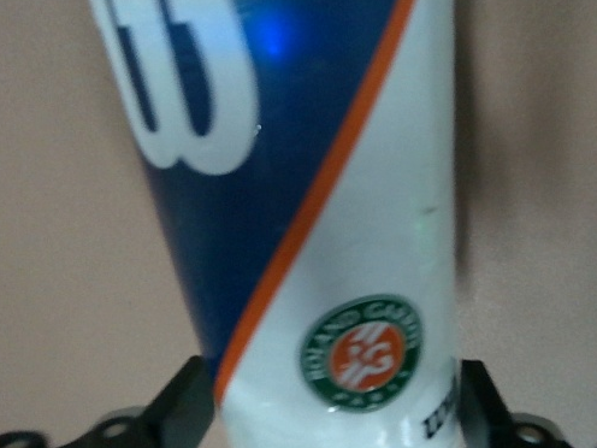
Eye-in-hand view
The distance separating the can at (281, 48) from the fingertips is 5.1 inches.
